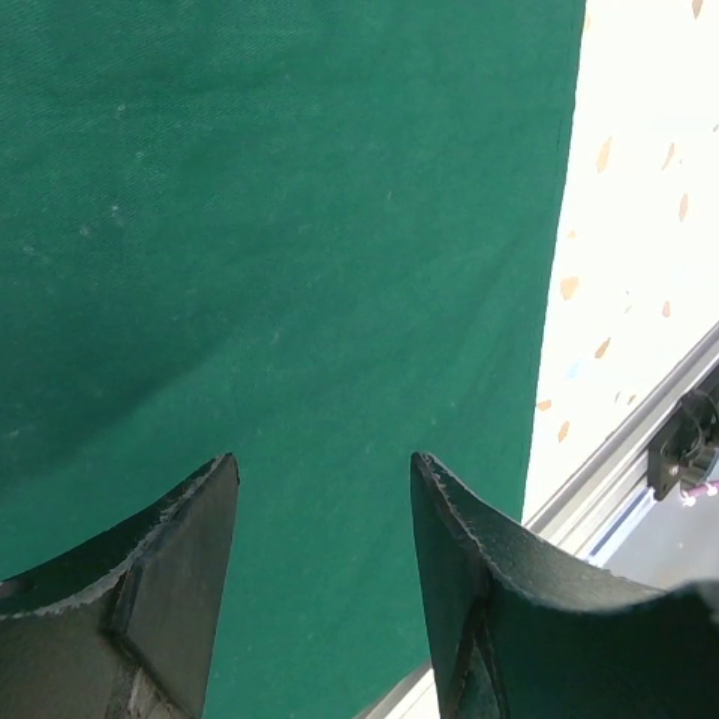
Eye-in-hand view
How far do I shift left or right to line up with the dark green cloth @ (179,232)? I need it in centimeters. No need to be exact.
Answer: 4 cm to the left
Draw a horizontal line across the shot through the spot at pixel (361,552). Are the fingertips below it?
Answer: no
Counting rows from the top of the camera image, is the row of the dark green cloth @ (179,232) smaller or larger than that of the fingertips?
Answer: smaller
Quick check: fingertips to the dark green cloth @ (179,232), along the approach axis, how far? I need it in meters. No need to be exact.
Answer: 0.06 m
